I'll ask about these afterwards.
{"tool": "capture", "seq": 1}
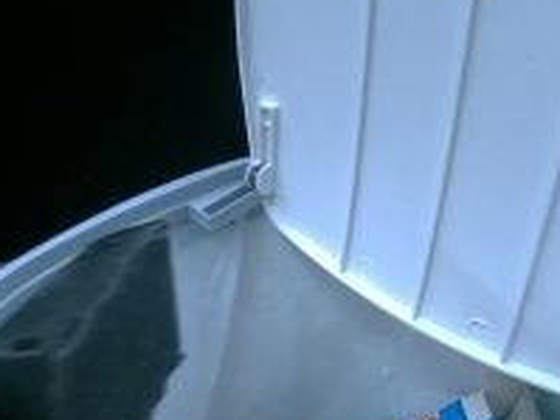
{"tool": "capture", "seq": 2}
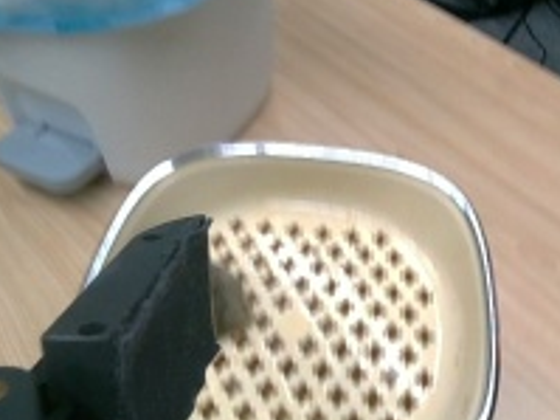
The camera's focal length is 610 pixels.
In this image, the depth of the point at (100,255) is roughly 9.2 inches.
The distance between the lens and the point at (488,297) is 8.4 inches.
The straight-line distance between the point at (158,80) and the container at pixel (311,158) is 5.7 inches.
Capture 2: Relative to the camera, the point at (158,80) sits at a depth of 14.6 inches.
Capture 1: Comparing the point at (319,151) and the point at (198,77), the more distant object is the point at (198,77).
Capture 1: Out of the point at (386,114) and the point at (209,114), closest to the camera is the point at (386,114).
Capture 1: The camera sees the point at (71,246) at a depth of 7.7 inches.
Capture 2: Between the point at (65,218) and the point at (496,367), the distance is 12.2 inches.
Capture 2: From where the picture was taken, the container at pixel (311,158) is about 10.4 inches away.
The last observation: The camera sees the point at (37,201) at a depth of 16.9 inches.
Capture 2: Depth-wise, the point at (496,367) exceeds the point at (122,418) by 4.9 inches.
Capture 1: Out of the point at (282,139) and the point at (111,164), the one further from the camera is the point at (111,164).
